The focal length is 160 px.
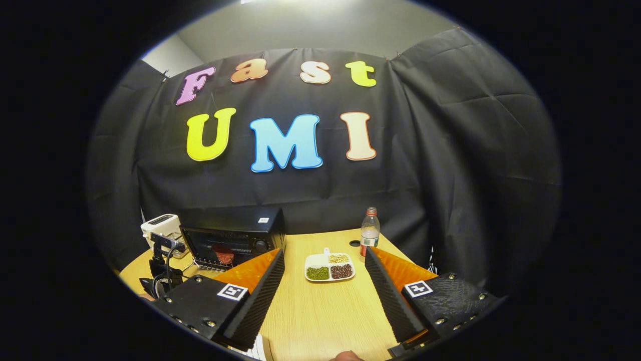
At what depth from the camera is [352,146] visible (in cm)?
73.6

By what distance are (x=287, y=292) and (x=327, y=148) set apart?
0.653m

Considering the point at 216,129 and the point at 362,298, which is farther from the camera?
the point at 216,129

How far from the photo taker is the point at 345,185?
0.734 m

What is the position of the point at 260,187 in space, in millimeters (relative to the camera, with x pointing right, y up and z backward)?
(-277, -20, -686)

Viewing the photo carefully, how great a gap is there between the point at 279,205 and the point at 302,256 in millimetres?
292

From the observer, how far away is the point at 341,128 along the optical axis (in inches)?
28.94

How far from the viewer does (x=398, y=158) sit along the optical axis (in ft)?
2.471

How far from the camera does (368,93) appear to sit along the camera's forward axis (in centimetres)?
76.1

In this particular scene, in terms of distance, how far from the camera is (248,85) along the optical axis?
0.665m

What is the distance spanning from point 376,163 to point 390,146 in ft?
0.467

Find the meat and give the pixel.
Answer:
[224, 254]

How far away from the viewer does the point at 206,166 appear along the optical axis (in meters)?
0.638

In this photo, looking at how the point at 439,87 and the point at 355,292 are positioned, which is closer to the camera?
the point at 355,292

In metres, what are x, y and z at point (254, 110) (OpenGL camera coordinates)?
(-0.333, 0.411, -0.674)

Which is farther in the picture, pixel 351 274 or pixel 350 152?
pixel 350 152

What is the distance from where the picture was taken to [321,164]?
719mm

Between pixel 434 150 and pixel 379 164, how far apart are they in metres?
0.302
